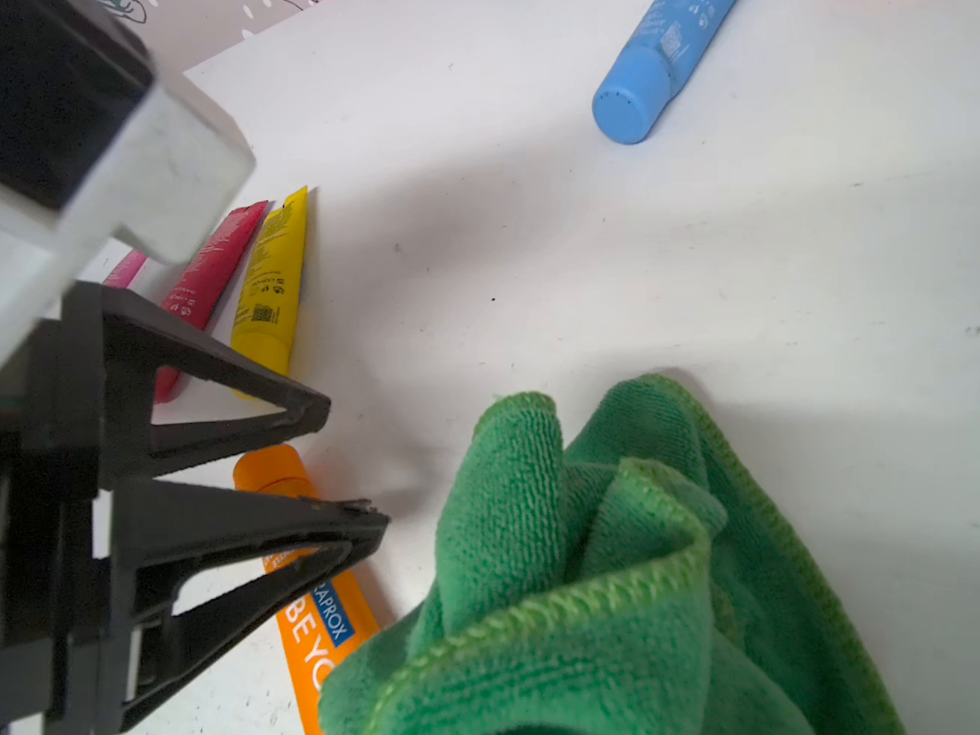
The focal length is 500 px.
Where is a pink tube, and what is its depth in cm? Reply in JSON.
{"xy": [191, 290], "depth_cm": 28.0}
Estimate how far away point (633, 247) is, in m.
0.178
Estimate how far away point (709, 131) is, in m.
0.179
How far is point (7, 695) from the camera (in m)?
0.099
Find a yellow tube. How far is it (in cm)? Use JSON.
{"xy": [266, 315], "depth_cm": 24.2}
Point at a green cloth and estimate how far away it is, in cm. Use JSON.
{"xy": [624, 680], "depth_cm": 5.9}
